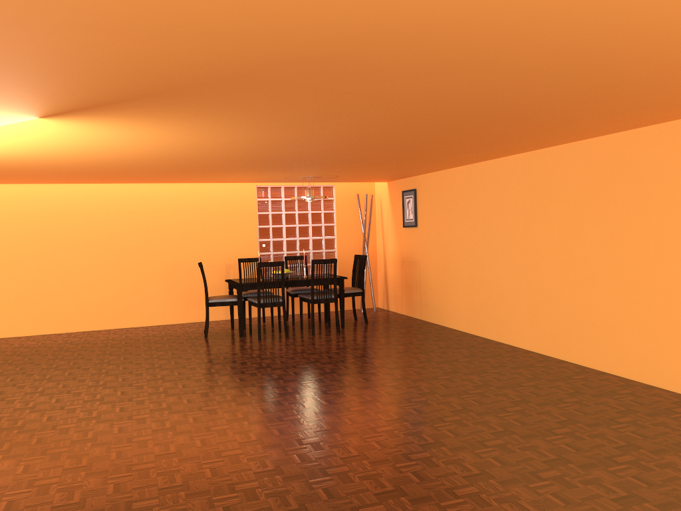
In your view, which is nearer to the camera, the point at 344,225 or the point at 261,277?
the point at 261,277

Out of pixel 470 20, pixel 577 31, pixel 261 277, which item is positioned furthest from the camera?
pixel 261 277

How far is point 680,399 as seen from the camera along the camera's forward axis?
11.8 feet

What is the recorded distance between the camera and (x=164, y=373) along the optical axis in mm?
4727

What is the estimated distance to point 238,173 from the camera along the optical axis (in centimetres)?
608

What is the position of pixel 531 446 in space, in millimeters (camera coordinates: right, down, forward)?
(946, 946, 2928)

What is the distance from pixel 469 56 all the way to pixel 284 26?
28.9 inches

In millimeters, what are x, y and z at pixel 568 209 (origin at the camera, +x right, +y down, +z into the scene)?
(1777, -361, 4601)

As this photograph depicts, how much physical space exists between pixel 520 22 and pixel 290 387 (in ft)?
9.96

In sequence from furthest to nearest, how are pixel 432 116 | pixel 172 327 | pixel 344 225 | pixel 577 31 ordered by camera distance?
1. pixel 344 225
2. pixel 172 327
3. pixel 432 116
4. pixel 577 31

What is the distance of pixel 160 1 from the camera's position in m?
1.54

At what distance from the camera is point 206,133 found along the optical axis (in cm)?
358

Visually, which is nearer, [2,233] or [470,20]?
[470,20]

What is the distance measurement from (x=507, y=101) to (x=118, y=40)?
188 centimetres

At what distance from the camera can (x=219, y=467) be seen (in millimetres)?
2791

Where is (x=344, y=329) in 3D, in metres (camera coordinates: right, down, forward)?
(0.04, 0.82, 6.53)

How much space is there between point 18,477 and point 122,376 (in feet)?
6.32

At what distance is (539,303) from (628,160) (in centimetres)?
145

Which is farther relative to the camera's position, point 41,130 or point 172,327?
point 172,327

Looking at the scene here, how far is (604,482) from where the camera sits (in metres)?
2.49

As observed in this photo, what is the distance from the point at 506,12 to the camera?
1710 millimetres

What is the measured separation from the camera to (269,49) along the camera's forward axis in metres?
1.98

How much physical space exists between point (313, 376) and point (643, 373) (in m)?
2.31
